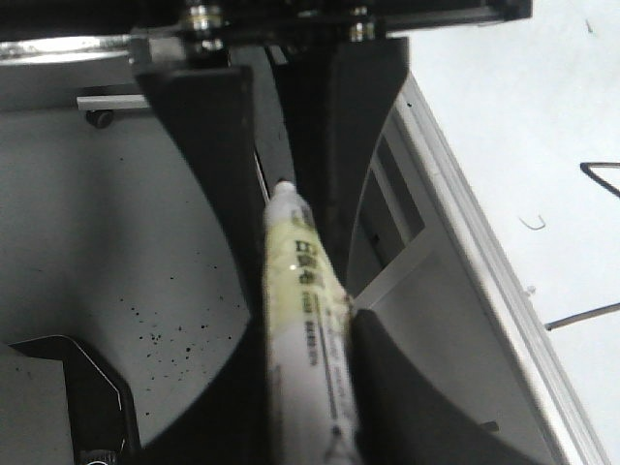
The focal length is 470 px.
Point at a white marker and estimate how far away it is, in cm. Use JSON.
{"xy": [306, 300], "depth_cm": 9.5}
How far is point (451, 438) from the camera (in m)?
0.066
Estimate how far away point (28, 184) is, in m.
1.180
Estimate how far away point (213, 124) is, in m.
0.109
